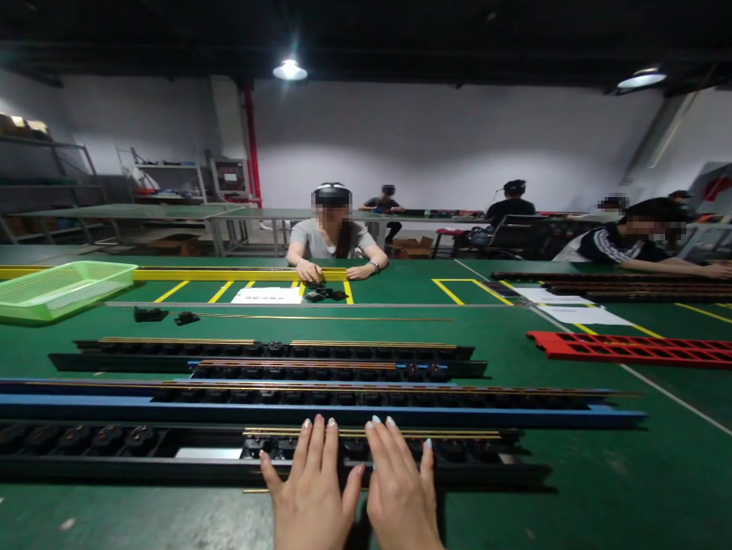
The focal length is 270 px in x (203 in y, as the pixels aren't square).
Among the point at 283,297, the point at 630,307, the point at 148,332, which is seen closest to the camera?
the point at 148,332

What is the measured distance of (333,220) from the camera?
4.503 ft

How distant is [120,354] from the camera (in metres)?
0.521

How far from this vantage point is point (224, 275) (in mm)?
1028

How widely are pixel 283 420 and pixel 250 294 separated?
637 millimetres

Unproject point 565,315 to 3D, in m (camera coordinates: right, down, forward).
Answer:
(0.646, 0.177, 0.970)

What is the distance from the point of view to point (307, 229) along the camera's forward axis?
1464 mm

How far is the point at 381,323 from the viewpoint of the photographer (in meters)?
0.778

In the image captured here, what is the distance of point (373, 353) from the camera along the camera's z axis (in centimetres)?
57.0

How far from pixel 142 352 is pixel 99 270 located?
32.39 inches

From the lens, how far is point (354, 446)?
0.353 meters

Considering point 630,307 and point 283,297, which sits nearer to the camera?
point 283,297

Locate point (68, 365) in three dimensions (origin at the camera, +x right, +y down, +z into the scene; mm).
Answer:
(-637, 258, 518)

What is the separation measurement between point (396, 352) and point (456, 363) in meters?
0.120

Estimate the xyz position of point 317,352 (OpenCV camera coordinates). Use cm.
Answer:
(-10.2, 21.1, 55.5)

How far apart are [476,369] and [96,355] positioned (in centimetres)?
79.6

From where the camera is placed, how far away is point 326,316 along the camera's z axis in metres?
0.806

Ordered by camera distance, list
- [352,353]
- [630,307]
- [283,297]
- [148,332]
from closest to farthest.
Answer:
1. [352,353]
2. [148,332]
3. [283,297]
4. [630,307]

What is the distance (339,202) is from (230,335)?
96.0 cm

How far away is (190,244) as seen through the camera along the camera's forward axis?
3698 millimetres

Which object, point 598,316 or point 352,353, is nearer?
point 352,353

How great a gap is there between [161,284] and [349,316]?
83.3cm
